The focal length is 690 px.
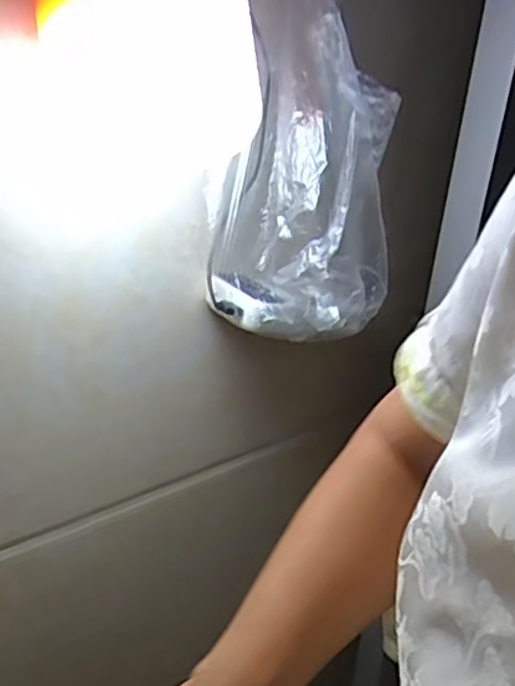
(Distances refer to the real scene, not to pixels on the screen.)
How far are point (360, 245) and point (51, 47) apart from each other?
268 mm

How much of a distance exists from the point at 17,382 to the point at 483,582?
0.375m

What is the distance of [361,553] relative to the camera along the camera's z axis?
0.369m

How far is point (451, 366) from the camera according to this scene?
1.081 ft

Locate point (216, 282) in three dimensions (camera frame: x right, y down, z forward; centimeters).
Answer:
(-3.3, -4.6, 55.7)

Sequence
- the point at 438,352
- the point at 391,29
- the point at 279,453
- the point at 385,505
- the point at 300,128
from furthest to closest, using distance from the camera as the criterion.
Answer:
the point at 279,453
the point at 391,29
the point at 300,128
the point at 385,505
the point at 438,352

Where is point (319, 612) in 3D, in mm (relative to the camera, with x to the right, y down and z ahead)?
(33, 144, 360)

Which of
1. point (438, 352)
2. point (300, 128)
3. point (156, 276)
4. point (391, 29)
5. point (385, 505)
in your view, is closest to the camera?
point (438, 352)

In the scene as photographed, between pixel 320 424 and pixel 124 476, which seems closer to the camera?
pixel 124 476

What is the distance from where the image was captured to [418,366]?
1.182 feet

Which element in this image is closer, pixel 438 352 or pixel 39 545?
pixel 438 352

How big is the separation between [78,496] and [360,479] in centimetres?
28.9

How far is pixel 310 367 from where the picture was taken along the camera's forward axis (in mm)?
721

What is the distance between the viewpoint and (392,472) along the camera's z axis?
0.385 meters

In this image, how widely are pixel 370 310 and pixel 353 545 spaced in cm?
24.2

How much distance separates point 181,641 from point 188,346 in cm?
30.6

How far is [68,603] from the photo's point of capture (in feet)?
1.959

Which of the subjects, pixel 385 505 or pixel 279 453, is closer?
pixel 385 505

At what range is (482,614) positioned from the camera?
0.230m

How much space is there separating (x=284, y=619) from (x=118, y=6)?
33.1 cm

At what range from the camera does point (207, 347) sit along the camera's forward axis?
0.621 m

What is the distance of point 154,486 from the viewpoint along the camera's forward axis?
634mm

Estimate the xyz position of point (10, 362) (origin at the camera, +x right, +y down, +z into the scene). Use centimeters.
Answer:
(-18.1, 1.5, 49.6)
